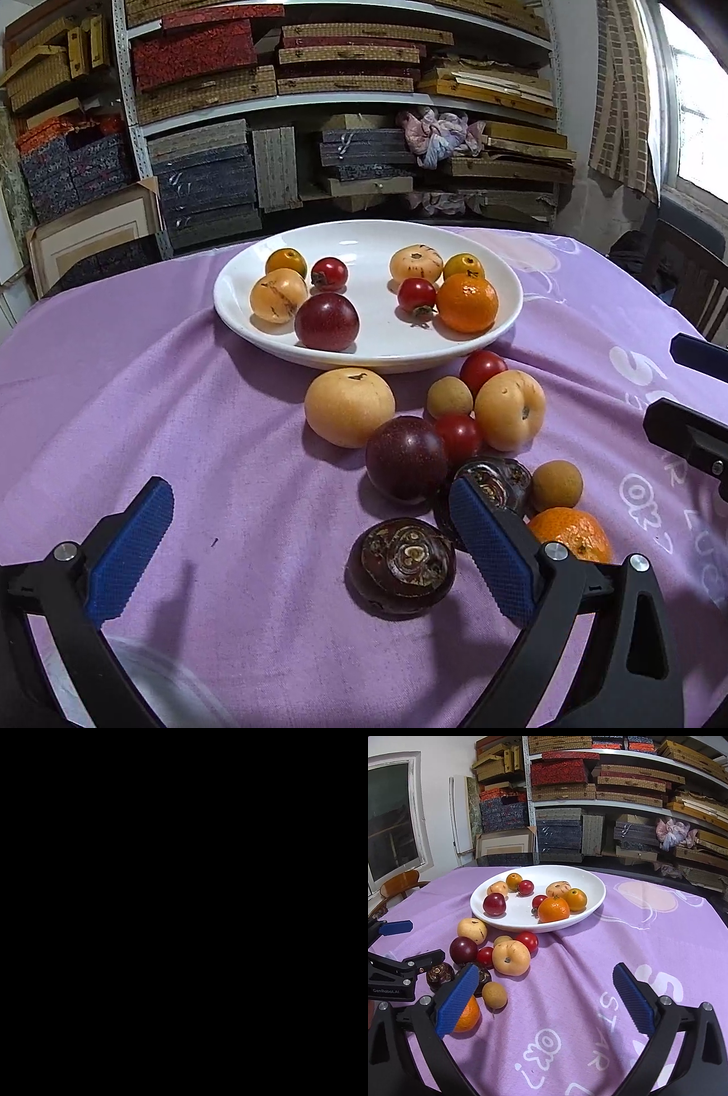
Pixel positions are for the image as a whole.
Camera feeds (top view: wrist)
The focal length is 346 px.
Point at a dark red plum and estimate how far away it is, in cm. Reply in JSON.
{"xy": [327, 321], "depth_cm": 21.1}
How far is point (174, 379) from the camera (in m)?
0.241
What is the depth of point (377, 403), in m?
0.163
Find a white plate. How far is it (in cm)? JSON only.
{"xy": [368, 236], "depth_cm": 36.5}
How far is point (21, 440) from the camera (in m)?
0.210
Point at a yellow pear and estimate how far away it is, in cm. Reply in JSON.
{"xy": [349, 405], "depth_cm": 16.1}
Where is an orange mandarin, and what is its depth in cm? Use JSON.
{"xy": [467, 301], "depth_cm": 21.7}
